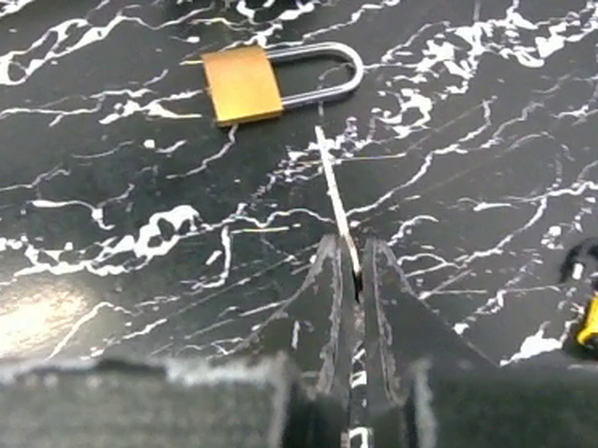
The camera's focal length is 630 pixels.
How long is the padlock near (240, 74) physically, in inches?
4.5

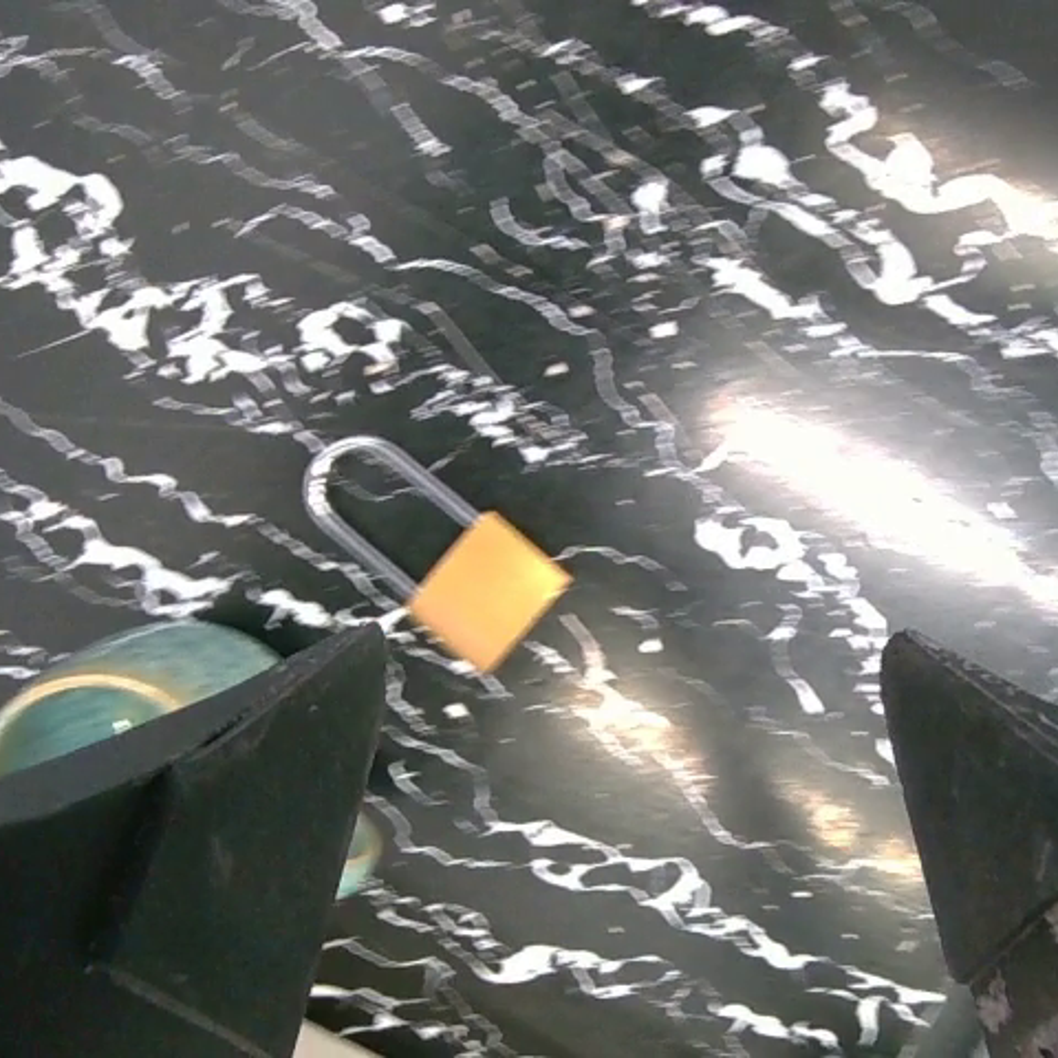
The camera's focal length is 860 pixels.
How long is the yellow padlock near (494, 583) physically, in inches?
4.7

